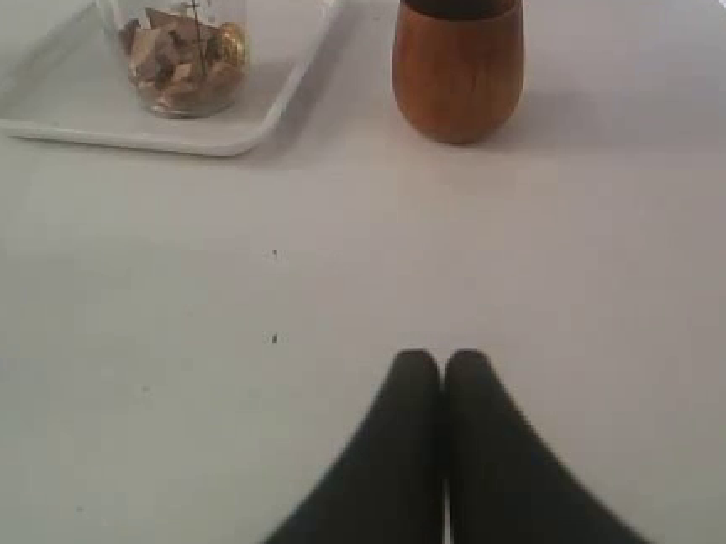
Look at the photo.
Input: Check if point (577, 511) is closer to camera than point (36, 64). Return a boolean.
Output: true
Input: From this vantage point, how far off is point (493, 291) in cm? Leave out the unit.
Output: 37.6
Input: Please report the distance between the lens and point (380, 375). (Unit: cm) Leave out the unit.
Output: 33.9
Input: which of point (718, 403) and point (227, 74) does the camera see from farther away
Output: point (227, 74)
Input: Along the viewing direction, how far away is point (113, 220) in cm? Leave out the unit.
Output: 42.7
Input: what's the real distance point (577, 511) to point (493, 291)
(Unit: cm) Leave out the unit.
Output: 30.0
